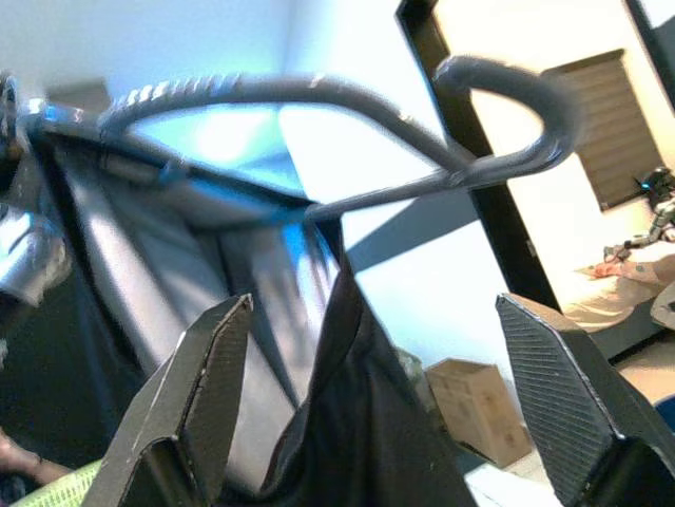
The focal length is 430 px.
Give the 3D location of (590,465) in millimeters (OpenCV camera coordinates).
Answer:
(43, 36, 71)

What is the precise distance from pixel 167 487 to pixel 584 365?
75 millimetres

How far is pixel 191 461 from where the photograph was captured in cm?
7.0

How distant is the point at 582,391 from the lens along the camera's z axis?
74mm

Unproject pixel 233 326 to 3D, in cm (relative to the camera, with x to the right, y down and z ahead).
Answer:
(-2.3, 1.7, 9.4)

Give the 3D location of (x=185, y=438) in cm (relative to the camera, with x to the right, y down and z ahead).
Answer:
(-2.4, 3.1, 6.8)

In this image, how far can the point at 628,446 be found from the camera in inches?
2.55

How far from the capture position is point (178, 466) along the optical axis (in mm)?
69

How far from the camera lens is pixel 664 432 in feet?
0.217

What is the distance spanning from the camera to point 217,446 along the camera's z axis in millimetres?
81

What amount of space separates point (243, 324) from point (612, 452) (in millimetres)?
75

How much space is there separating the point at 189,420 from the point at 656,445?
7.2cm

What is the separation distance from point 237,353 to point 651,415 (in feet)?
0.254

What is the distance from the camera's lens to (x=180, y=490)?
71 mm

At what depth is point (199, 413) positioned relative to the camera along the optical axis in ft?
0.240

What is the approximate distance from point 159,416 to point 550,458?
0.247 ft

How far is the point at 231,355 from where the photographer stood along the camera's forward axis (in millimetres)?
90
